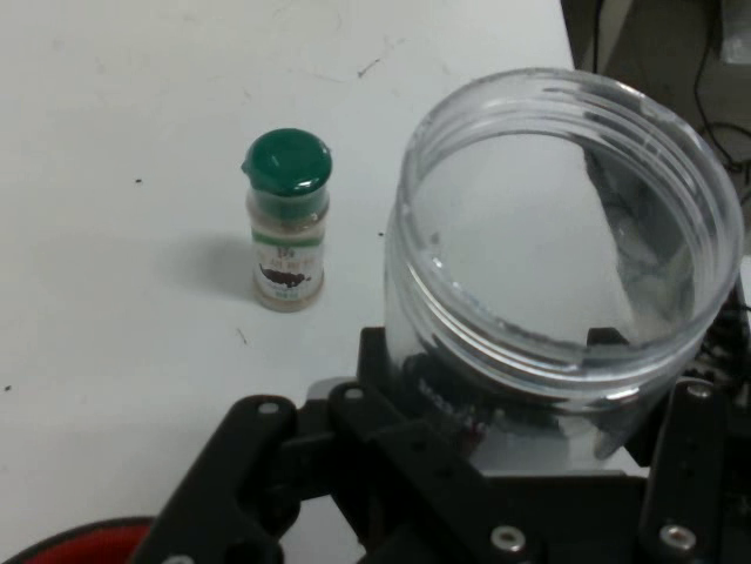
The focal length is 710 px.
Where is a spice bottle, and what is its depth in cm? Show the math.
Pixel: (288, 161)
Edges: (250, 219), (324, 219)
Apparent size = 324 − 250 = 74 px
True size ≈ 3.3 cm
Distance from the camera = focal length × true size / apparent size = 710 × 3.3 / 74 = 31.7 cm
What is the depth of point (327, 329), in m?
0.377
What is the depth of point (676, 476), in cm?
11.2
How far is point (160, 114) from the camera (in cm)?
44.6
